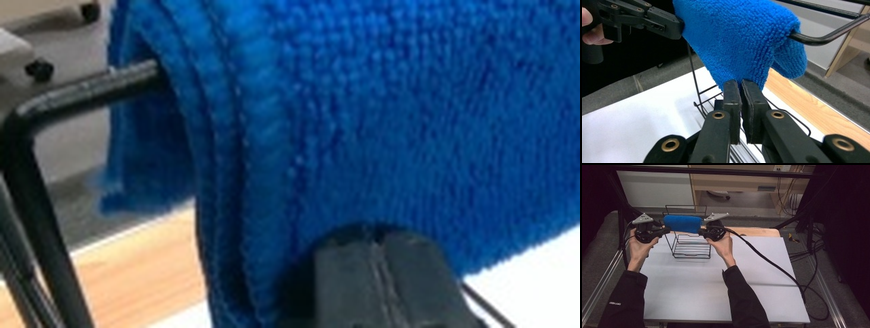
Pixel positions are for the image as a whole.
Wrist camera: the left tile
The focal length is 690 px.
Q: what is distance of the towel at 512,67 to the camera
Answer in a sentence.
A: The z-distance from the camera to the towel at 512,67 is 12.0 centimeters.
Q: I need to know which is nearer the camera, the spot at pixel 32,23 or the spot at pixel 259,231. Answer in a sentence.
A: From the camera's viewpoint, the closer of the spot at pixel 32,23 and the spot at pixel 259,231 is the spot at pixel 259,231.
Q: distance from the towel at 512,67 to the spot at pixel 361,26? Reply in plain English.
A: Straight-line distance, the towel at 512,67 to the spot at pixel 361,26: 3.1 centimeters.
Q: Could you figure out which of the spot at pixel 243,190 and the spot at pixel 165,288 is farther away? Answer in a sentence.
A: Of the pair the spot at pixel 243,190 and the spot at pixel 165,288, the one farther out is the spot at pixel 165,288.
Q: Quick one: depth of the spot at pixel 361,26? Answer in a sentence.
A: In this image, the depth of the spot at pixel 361,26 is roughly 10.7 centimeters.
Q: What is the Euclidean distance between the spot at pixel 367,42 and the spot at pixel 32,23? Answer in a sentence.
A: In the real scene, the spot at pixel 367,42 and the spot at pixel 32,23 are separated by 202.9 centimeters, point to point.
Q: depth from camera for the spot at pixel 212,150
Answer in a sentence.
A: From the viewpoint of this photo, the spot at pixel 212,150 is 9.6 centimeters away.
